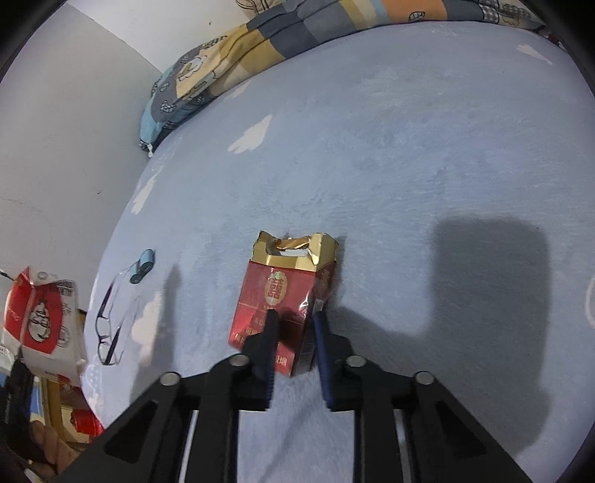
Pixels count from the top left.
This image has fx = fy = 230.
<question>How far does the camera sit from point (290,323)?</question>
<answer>About 0.122 m.</answer>
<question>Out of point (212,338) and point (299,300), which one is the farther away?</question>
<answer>Point (212,338).</answer>
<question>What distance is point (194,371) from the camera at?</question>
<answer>About 0.167 m.</answer>
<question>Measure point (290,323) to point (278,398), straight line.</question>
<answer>About 0.052 m.</answer>
